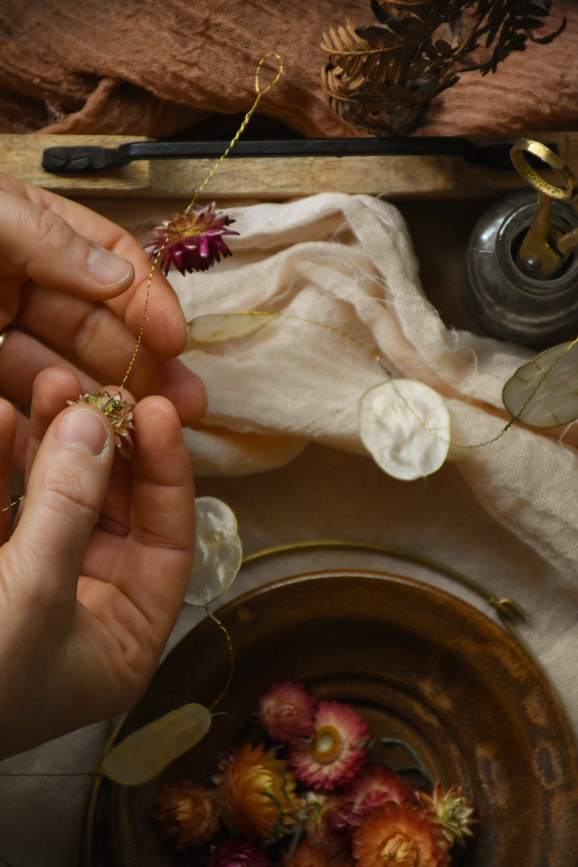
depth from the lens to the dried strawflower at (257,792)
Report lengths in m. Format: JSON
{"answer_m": 0.396}

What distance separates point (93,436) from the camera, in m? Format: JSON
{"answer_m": 0.345}

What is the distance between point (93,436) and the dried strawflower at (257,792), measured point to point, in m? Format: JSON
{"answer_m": 0.149}

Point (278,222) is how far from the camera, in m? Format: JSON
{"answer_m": 0.438}

